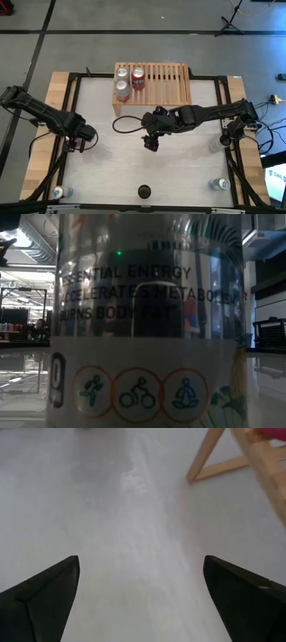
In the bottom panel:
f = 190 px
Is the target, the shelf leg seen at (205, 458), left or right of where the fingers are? Right.
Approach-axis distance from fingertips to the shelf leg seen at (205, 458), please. Roughly 24.5 centimeters ahead of the tips.
